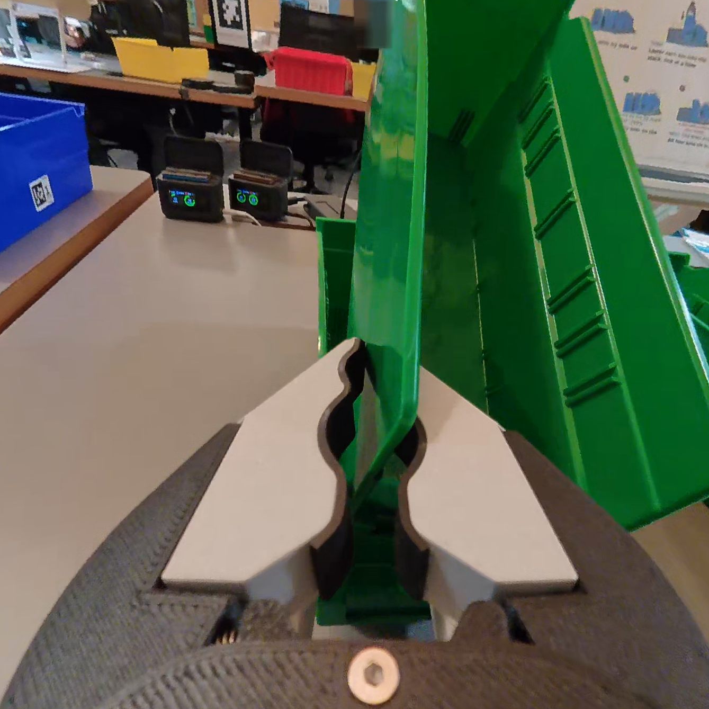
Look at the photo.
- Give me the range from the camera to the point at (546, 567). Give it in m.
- about 0.062 metres
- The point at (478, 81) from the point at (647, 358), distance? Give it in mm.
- about 220 millimetres
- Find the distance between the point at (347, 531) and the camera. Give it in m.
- about 0.078 metres
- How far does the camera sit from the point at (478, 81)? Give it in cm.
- about 28.0 centimetres
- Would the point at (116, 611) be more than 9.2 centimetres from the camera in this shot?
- no
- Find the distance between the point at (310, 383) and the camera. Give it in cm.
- about 10.9 centimetres
